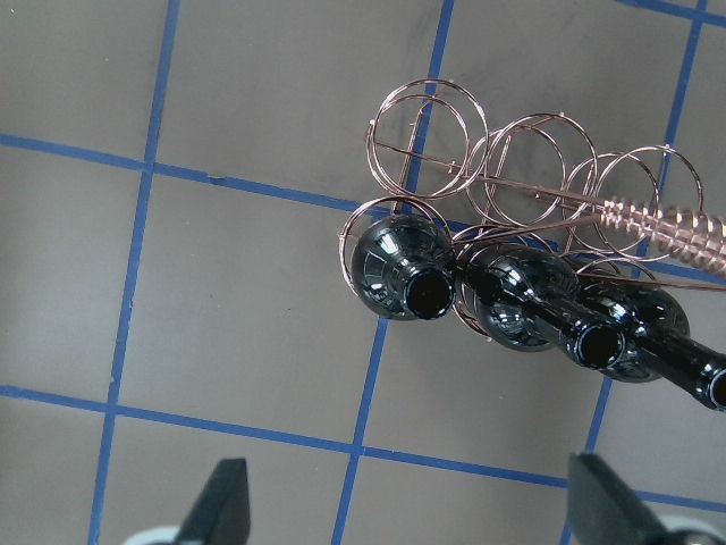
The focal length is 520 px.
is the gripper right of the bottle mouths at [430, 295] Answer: nope
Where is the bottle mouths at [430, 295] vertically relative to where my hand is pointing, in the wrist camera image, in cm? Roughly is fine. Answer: up: 4 cm
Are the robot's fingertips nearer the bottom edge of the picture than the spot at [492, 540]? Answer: nope
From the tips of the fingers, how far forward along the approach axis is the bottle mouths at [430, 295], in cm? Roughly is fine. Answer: ~10 cm
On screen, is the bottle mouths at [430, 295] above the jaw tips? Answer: yep
